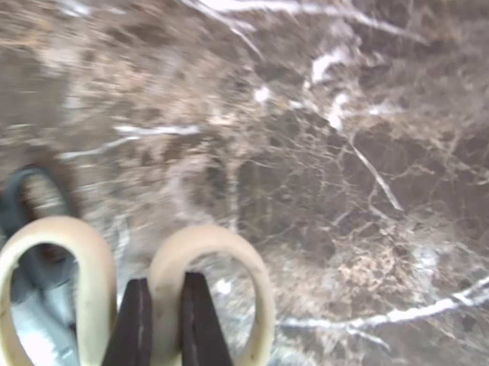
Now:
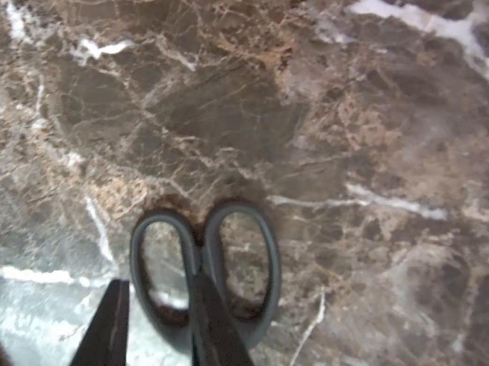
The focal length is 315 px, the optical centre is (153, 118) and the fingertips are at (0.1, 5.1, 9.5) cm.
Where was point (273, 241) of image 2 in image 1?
[66, 191]
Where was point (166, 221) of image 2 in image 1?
out of view
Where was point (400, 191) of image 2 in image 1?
[160, 120]
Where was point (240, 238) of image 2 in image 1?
[44, 196]
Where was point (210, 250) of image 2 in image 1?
[16, 213]
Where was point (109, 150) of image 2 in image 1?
out of view
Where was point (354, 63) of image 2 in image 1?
[98, 26]
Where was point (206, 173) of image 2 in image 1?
[5, 151]
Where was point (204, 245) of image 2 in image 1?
[9, 210]
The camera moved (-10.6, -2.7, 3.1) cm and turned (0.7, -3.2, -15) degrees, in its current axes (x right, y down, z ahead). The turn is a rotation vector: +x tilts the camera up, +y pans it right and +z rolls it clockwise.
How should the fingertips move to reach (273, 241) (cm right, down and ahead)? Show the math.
In image 1: (66, 191)
Lens distortion: small
With the camera's turn undone = (66, 191) rotated by (-0.7, 3.2, 15) degrees = (68, 171)
Disparity in x = 68 - 273 = -205 px
Pixels from centre = 68 - 153 = -85 px
Depth = (focal length * move right - pixels from centre * move ahead) / disparity = (315 * (-10.6) - (-85) * 3.1) / (-205) = (-3339 - (-263.5)) / (-205) = -3075.5 / (-205) = 15.0 cm
Right of the camera ≈ 5.7 cm
Down from the camera ≈ 5.5 cm
From the fingertips = (right, down, depth) - fingertips = (5.7, 5.5, 15.0) - (0.1, 5.1, 9.5) = (5.6, 0.4, 5.5) cm
If I closed now, would that point be between the fingertips? no
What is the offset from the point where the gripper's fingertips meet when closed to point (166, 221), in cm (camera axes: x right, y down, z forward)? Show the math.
In image 1: out of view, so can't triangulate
Depth ≈ 15.4 cm
Right of the camera ≈ 0.6 cm
Down from the camera ≈ 4.7 cm
From the fingertips = (right, down, depth) - fingertips = (0.6, 4.7, 15.4) - (0.1, 5.1, 9.5) = (0.5, -0.4, 5.9) cm
If I closed now, would that point be between the fingertips? no
